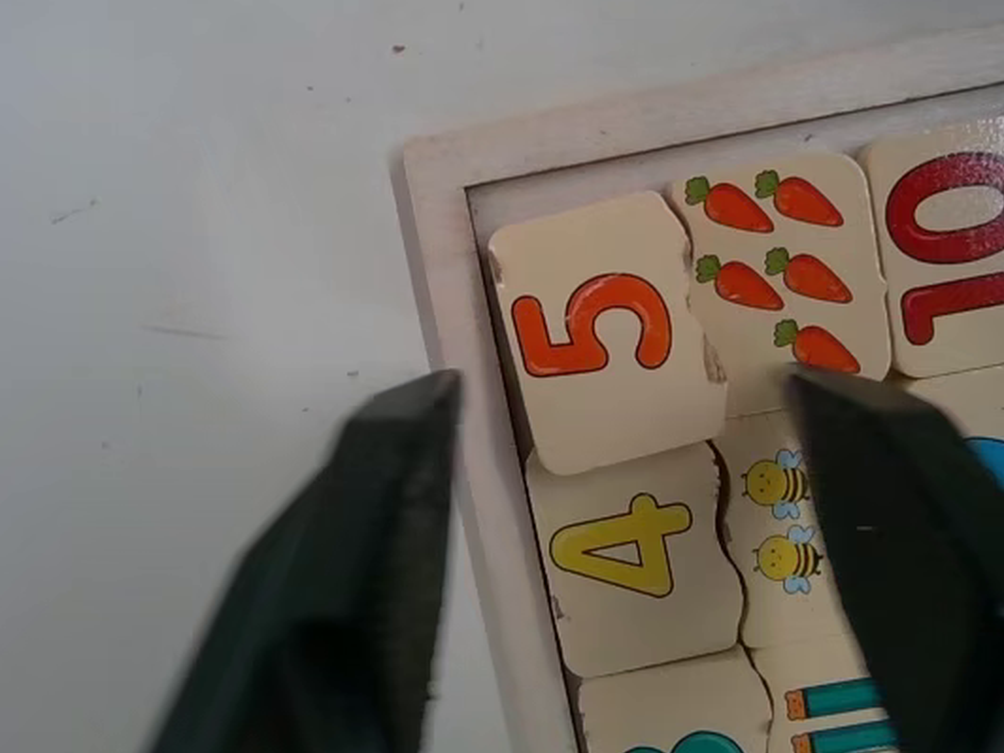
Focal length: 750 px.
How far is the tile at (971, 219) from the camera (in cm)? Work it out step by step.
True size ≈ 3.5 cm
Opposite edges: (957, 125), (994, 362)
Apparent size = √((994 - 957)² + (362 - 125)²) = 240 px
Depth = focal length · true size / apparent size = 750 · 3.5 / 240 = 10.9 cm
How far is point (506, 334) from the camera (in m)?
0.106
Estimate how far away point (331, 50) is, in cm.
11.0
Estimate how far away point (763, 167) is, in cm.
10.7
